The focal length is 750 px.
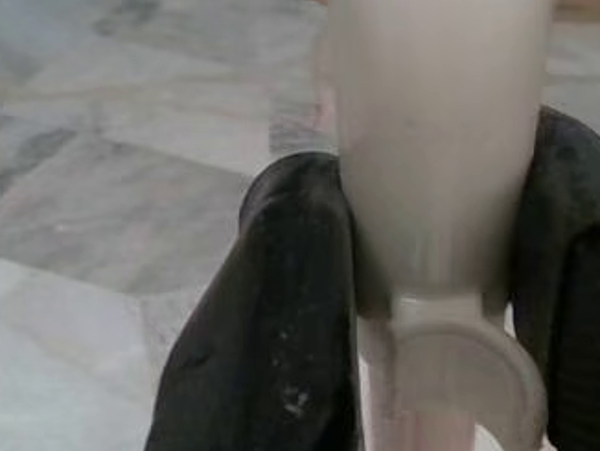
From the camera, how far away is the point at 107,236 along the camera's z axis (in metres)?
1.137

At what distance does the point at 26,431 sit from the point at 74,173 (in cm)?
46.5

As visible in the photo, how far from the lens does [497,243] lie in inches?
3.18

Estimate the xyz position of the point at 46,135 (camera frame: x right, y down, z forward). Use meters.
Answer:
(-0.428, -0.156, 1.308)

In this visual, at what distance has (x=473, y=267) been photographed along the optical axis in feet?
0.266

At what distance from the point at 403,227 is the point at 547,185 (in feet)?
0.051

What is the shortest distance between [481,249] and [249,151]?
1234 mm

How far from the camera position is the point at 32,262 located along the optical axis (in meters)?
1.096

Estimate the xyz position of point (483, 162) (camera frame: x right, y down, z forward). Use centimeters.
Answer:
(1.9, -0.6, 7.4)

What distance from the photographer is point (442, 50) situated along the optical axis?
0.217 ft

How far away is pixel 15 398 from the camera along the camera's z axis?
938 mm

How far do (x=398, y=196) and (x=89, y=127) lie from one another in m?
1.319

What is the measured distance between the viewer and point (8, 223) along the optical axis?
3.773 feet

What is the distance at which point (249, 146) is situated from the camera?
1.311m

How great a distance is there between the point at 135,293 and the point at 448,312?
1010 mm

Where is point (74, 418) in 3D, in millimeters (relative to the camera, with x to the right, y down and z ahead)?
(-265, 228, 921)

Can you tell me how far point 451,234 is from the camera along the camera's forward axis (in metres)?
0.078
